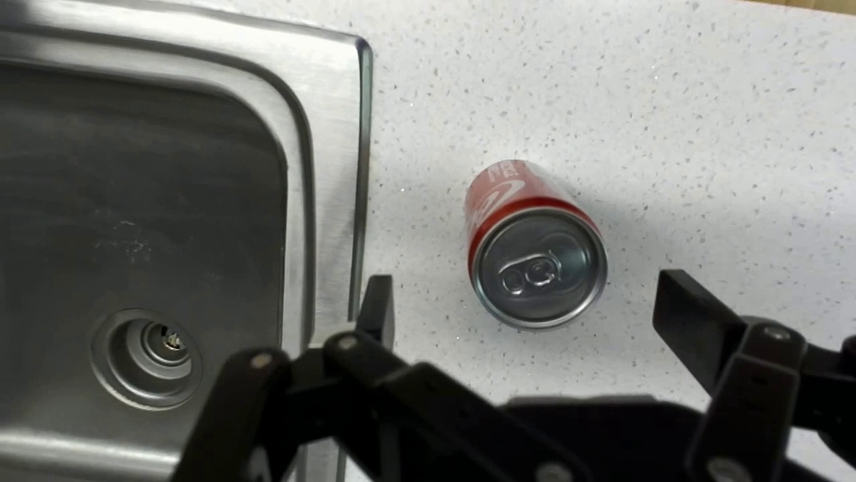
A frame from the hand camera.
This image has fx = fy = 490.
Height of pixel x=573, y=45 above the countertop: 0 millimeters.
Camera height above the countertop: 286 millimeters.
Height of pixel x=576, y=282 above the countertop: 103 millimeters.
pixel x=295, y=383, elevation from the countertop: 196 millimeters.
